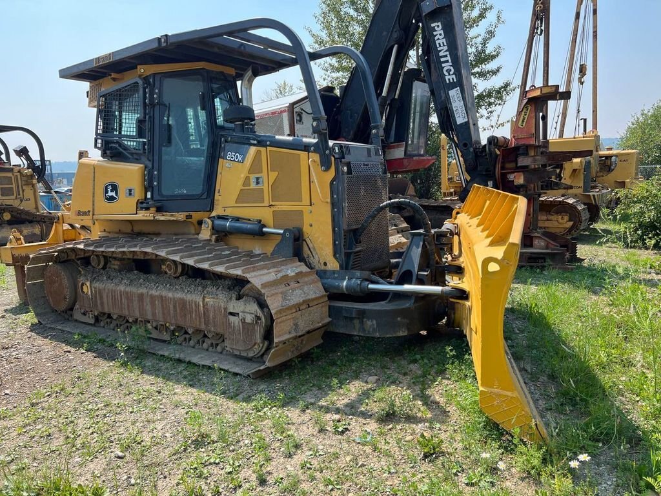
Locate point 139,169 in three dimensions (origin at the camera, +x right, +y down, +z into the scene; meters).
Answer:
(-2.24, -0.92, 5.82)

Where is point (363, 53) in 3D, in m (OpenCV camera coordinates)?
(0.53, -3.07, 7.89)

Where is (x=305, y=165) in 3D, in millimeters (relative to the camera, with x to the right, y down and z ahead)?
(-250, -833, 5004)

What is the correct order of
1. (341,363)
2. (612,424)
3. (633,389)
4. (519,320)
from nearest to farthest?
(612,424)
(633,389)
(341,363)
(519,320)

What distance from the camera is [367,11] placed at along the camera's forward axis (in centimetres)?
1966

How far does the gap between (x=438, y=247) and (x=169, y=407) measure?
309cm

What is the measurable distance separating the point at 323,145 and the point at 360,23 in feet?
56.3

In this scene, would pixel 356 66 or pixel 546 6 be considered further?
pixel 546 6

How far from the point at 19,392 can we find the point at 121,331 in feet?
4.66

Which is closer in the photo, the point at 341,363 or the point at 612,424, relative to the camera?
the point at 612,424

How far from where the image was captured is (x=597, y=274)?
301 inches

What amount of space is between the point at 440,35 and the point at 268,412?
5929 millimetres

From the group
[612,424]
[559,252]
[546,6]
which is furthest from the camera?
[546,6]

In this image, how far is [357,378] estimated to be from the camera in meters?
4.29

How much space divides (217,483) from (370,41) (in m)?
6.78

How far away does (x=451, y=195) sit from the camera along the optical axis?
1407 cm

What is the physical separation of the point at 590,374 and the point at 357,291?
200 cm

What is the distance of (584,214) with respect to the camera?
11766 mm

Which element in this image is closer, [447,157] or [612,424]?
[612,424]

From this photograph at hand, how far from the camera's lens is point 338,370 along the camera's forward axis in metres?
4.48

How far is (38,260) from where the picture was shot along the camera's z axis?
6453 millimetres

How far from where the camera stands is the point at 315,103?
4.67m

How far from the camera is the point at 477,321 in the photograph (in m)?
3.34
